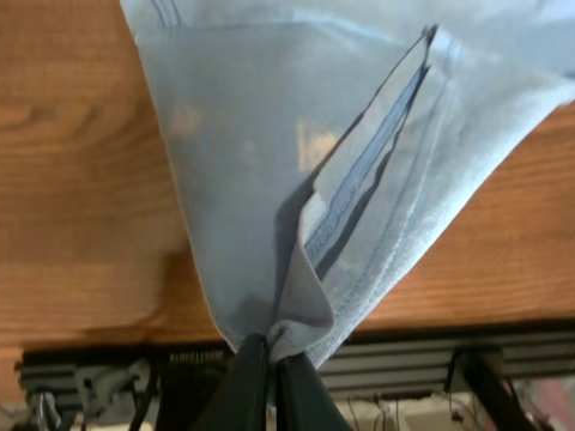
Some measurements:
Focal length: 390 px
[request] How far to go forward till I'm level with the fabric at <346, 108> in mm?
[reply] About 211 millimeters
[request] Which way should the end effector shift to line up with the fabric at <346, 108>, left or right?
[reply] Right
